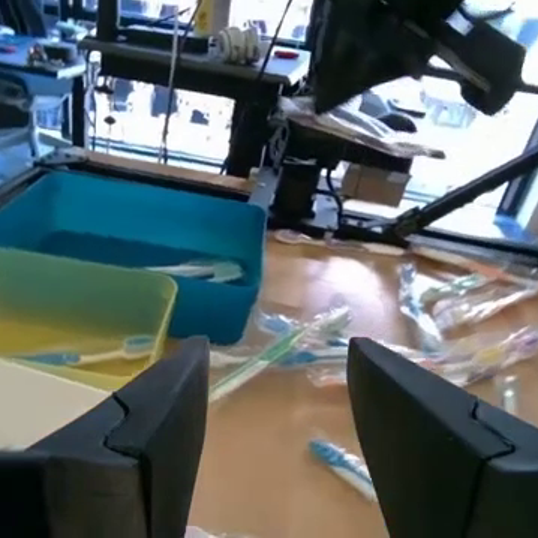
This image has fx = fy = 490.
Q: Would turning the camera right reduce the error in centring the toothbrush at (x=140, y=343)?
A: No.
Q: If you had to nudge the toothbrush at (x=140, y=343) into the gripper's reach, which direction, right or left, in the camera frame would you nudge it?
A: Right.
